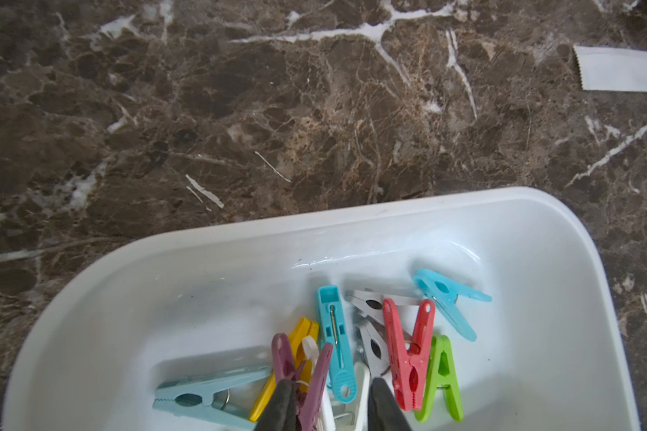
Laterally, the storage box at (535, 250) lies away from the gripper tips by 0.119 m to the right.
The storage box at (535, 250) lies ahead of the gripper tips, along the gripper axis, by 0.076 m.
Pointing the TCP at the storage box at (535, 250) means moving it in the image up.
